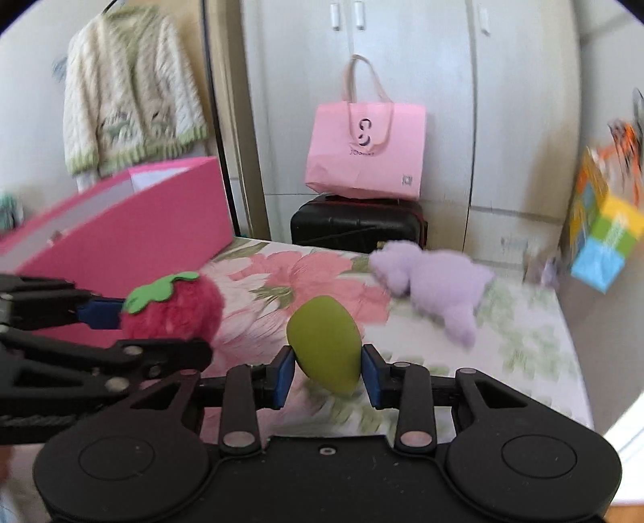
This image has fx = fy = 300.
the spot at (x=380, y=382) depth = 9.8 cm
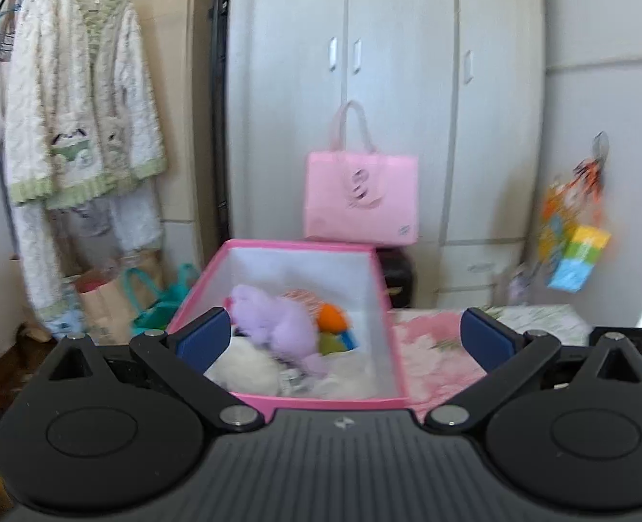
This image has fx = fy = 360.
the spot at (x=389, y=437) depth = 5.3 cm
